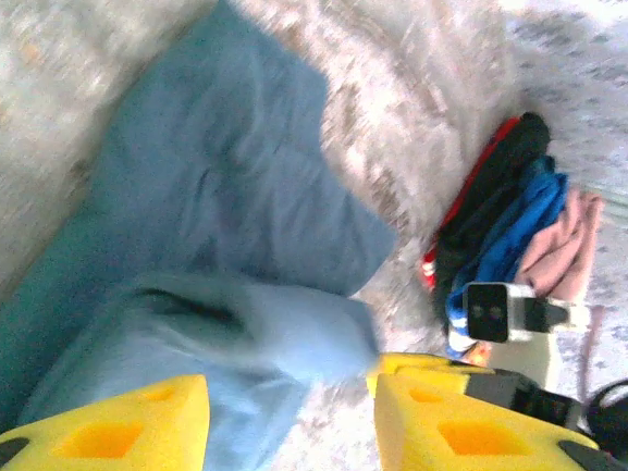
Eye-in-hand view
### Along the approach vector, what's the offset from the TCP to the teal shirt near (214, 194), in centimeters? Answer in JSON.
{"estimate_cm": 11.8}

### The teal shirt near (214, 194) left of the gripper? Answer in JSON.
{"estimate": true}

